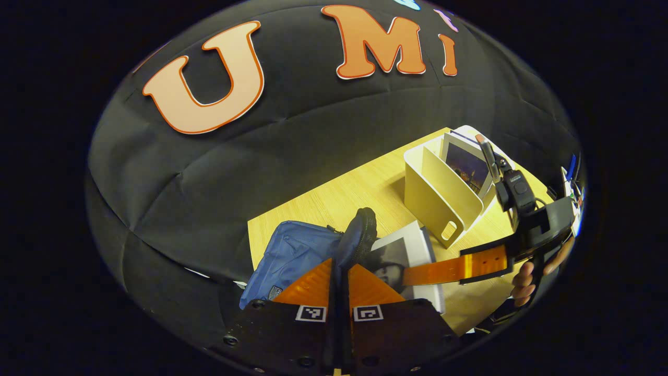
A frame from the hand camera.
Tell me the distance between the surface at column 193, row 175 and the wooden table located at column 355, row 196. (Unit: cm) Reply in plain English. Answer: The real-world distance between the surface at column 193, row 175 and the wooden table located at column 355, row 196 is approximately 53.5 cm.
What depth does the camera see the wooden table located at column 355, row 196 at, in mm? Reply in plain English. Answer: From the viewpoint of this photo, the wooden table located at column 355, row 196 is 574 mm away.
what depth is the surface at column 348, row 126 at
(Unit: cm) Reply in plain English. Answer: The distance from the camera to the surface at column 348, row 126 is 48.2 cm.
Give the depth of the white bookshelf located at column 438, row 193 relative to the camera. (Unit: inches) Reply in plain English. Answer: From the viewpoint of this photo, the white bookshelf located at column 438, row 193 is 12.0 in away.
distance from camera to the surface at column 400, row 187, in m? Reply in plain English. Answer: From where the picture was taken, the surface at column 400, row 187 is about 0.546 m away.
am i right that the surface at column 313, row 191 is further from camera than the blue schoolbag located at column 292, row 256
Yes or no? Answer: yes
